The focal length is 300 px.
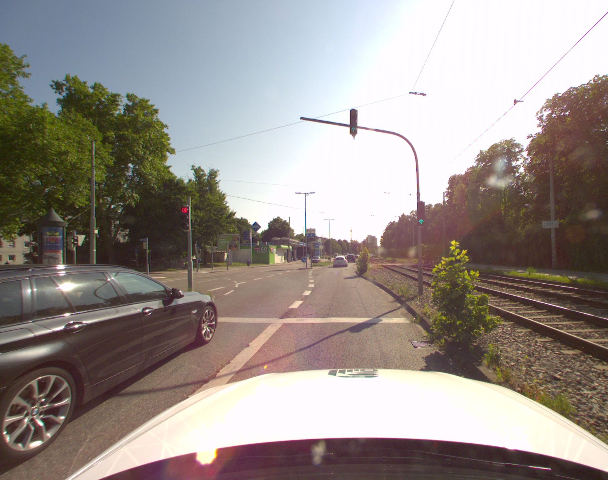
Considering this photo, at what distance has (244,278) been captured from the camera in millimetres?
22822

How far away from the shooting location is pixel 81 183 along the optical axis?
32.5m

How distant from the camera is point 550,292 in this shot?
9.02 m

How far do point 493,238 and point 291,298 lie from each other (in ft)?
86.1

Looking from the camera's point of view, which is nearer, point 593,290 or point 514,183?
point 593,290

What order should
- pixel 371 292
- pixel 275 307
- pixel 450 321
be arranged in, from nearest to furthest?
1. pixel 450 321
2. pixel 275 307
3. pixel 371 292

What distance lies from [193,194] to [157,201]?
17.2 ft

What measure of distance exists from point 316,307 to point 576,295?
9.18 meters

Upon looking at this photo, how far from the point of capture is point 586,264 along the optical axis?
16.1 m

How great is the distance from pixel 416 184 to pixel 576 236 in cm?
1441

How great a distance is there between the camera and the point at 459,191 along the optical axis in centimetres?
3730

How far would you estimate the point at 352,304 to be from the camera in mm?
9333

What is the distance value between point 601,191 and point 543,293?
11.6 metres

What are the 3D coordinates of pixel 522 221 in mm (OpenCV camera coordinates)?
(27786, -2433, 35158)

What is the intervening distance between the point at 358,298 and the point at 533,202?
29.9 metres

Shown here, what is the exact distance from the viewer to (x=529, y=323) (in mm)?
5470

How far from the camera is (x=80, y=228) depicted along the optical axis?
59.4 m

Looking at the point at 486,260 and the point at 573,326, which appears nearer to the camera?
the point at 573,326

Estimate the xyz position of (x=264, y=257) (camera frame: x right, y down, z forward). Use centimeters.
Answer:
(-741, 346, 6224)

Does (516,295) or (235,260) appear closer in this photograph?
(516,295)

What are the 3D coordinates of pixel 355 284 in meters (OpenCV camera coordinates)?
(2.72, 2.30, 15.59)

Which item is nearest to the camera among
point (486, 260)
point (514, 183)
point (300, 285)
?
point (300, 285)

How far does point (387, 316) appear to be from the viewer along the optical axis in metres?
7.29
